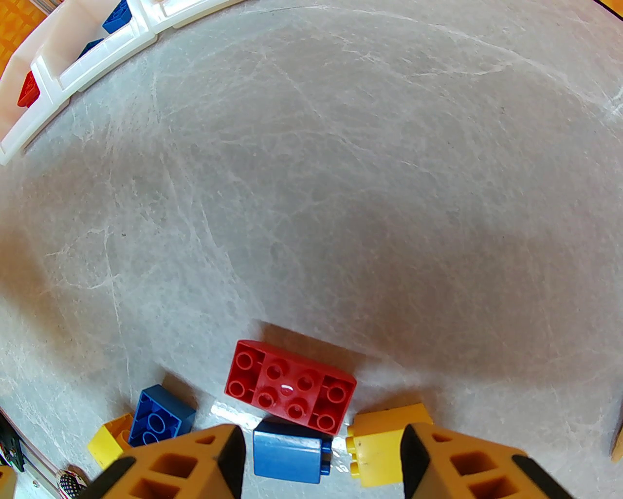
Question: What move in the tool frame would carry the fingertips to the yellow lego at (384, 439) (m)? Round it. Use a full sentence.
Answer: In the gripper frame, the offset from the fingertips to the yellow lego at (384, 439) is 0.03 m to the right, 0.05 m down and 0.03 m forward.

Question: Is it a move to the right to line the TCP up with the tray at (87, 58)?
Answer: no

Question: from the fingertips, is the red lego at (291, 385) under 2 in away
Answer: no

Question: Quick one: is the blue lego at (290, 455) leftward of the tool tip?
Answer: yes

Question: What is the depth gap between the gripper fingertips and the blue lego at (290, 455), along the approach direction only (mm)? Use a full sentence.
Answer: Counting only the direction the gripper points, the blue lego at (290, 455) is ahead of the jaw tips by 34 mm.

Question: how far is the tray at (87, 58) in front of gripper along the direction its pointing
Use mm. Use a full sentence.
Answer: The tray at (87, 58) lies ahead of the gripper tips, along the gripper axis, by 187 mm.

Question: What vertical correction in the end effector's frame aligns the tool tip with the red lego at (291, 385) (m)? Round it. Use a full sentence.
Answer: The gripper's vertical error to the red lego at (291, 385), expressed in its own frame, is 0.04 m down.

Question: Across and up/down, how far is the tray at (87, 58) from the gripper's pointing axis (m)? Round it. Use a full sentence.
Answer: To center the tray at (87, 58) on the tool axis, the gripper moves 0.20 m to the left and 0.17 m up.

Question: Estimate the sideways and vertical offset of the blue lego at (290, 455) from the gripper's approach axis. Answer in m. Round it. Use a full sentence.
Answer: To line the gripper up with the blue lego at (290, 455) in its own frame, it should move 0.02 m to the left and 0.08 m down.

